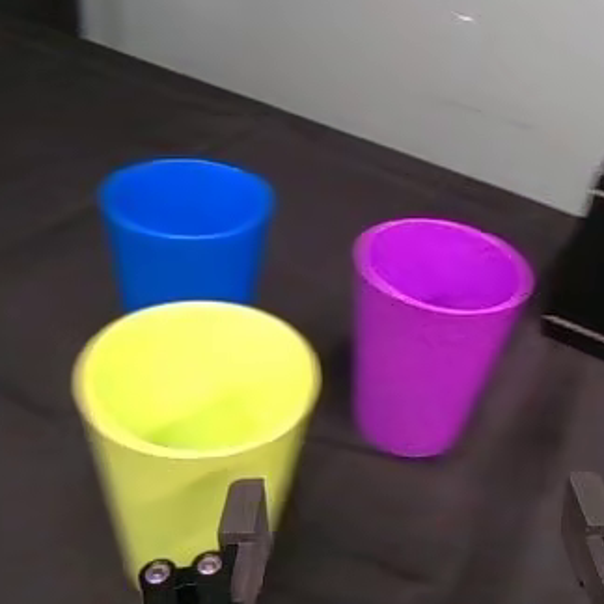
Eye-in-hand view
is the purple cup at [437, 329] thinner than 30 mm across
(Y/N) N
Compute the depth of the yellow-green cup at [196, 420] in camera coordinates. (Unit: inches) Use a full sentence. The depth of the yellow-green cup at [196, 420] is 9.6 in.
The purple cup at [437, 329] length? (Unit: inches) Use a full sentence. Judging from the image, the purple cup at [437, 329] is about 3.7 in long.
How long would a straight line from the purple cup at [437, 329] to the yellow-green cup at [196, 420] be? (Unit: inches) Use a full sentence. Measured in 3D, the distance from the purple cup at [437, 329] to the yellow-green cup at [196, 420] is 3.4 in.
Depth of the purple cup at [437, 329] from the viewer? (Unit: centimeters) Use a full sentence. The distance from the camera to the purple cup at [437, 329] is 24.9 cm.
